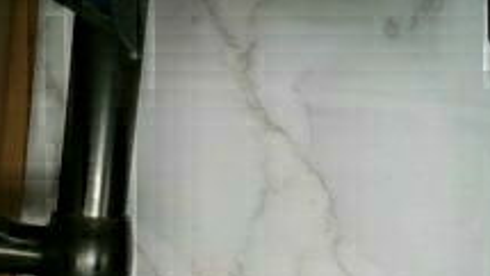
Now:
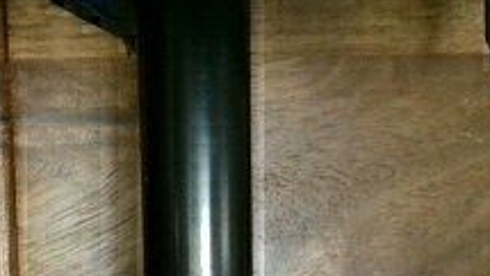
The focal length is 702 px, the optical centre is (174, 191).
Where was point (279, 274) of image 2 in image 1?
out of view
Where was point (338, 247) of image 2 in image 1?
out of view
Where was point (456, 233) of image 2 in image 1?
out of view
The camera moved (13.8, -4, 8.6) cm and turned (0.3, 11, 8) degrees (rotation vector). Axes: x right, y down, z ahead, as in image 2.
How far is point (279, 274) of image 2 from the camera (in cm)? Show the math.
In image 1: out of view, so can't triangulate
Depth by eye ≈ 20.1 cm
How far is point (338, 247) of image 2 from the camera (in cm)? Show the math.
In image 1: out of view, so can't triangulate
Depth by eye ≈ 20.2 cm
